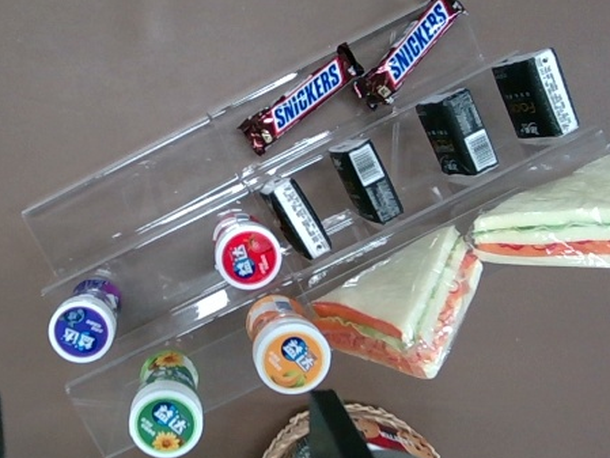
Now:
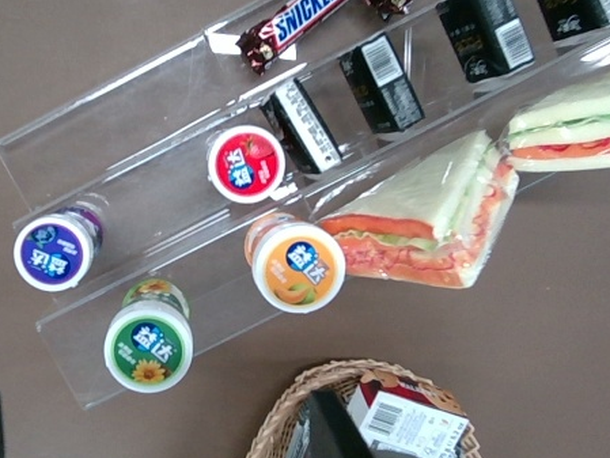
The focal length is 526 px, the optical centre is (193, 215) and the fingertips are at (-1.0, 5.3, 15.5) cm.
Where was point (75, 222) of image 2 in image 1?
[100, 302]
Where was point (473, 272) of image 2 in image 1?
[436, 364]
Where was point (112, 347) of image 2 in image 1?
[135, 421]
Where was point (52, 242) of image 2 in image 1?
[81, 322]
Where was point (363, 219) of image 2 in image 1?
[347, 310]
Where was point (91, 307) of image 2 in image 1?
[113, 373]
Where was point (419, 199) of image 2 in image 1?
[393, 300]
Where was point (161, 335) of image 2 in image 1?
[177, 412]
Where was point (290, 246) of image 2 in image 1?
[284, 341]
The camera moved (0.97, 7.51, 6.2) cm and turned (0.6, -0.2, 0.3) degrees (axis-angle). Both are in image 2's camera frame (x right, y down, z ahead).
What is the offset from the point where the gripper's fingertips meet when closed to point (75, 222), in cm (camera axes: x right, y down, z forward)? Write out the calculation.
In image 1: (100, 302)
Lens distortion: small
Without the rotation = (100, 302) rotated by (-0.6, 0.2, -0.3) degrees = (102, 308)
Shift in y = 308 - 222 = 86 px
Pixels from centre = 308 - 215 = 93 px
Depth = (focal length * move down - pixels from centre * move ahead) / shift = (526 * 7.51 - 93 * 6.2) / 86 = (3950.26 - 576.6) / 86 = 3373.66 / 86 = 39.2 cm
Right of the camera = (x - centre x) * depth / focal length = (75 - 193) * 39.2 / 526 = -8.8 cm
Down from the camera = (y - centre y) * depth / focal length = (222 - 215) * 39.2 / 526 = 0.5 cm
Offset = (right, down, depth) - fingertips = (-8.8, 0.5, 39.2) - (-1.0, 5.3, 15.5) = (-7.8, -4.8, 23.7) cm
Between the fingers? no
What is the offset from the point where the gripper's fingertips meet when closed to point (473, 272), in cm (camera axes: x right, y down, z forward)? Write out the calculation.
In image 1: (436, 364)
Lens distortion: small
Without the rotation = (436, 364) rotated by (-0.6, 0.2, -0.3) degrees = (440, 369)
Shift in y = 369 - 272 = 97 px
Pixels from centre = 369 - 215 = 154 px
Depth = (focal length * move down - pixels from centre * move ahead) / shift = (526 * 7.51 - 154 * 6.2) / 97 = (3950.26 - 954.8) / 97 = 2995.46 / 97 = 30.9 cm
Right of the camera ~ 16.6 cm
Down from the camera ~ 3.4 cm
Offset = (right, down, depth) - fingertips = (16.6, 3.4, 30.9) - (-1.0, 5.3, 15.5) = (17.6, -1.9, 15.4) cm
Between the fingers? no
